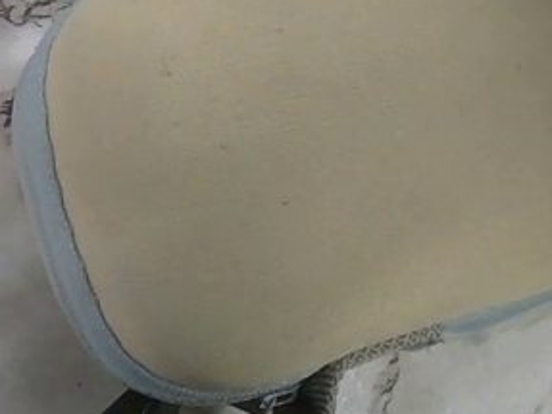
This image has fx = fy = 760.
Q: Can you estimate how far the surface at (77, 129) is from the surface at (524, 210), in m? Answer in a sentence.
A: Measured point to point, the surface at (524, 210) and the surface at (77, 129) are 0.071 meters apart.
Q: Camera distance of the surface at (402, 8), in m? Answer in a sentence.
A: The depth at the surface at (402, 8) is 0.119 meters.
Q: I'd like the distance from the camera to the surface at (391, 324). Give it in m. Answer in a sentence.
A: The surface at (391, 324) has a depth from the camera of 0.119 meters.
